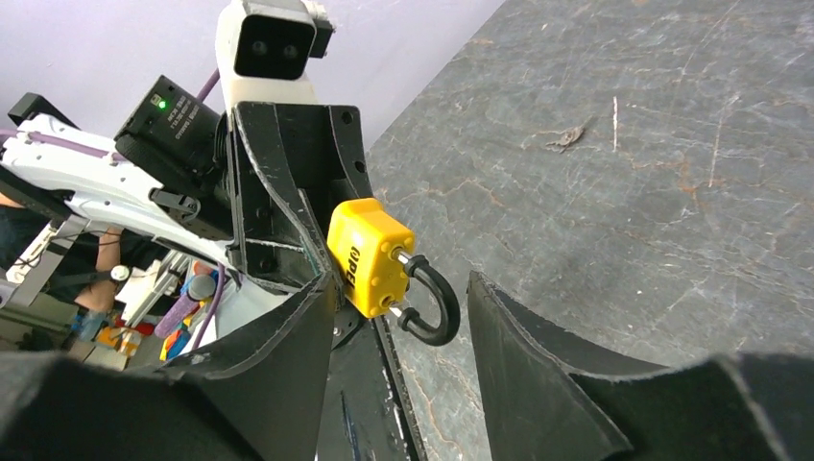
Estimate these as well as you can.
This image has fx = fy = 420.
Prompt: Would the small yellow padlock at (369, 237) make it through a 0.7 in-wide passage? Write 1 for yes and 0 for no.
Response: 0

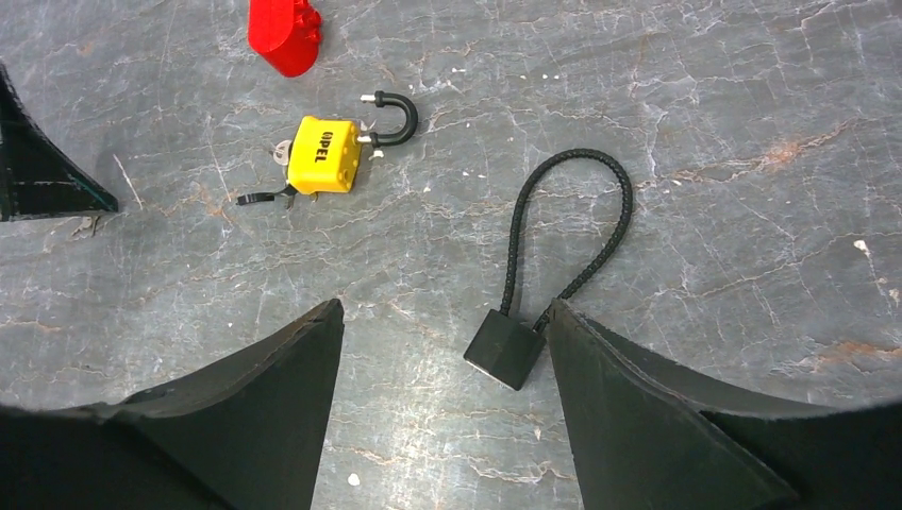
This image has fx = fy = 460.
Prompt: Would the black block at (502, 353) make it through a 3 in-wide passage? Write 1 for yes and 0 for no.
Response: 1

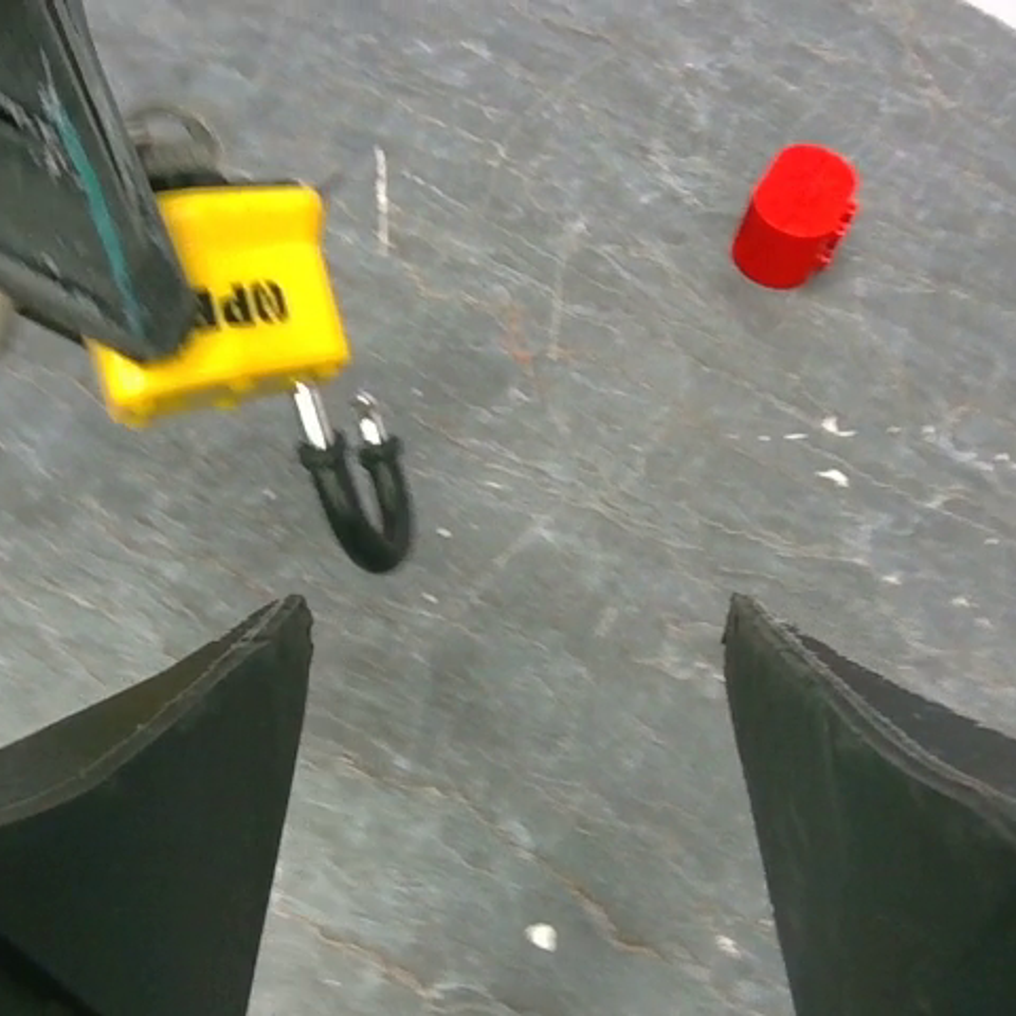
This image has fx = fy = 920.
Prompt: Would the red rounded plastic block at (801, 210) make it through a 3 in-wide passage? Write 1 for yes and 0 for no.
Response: 1

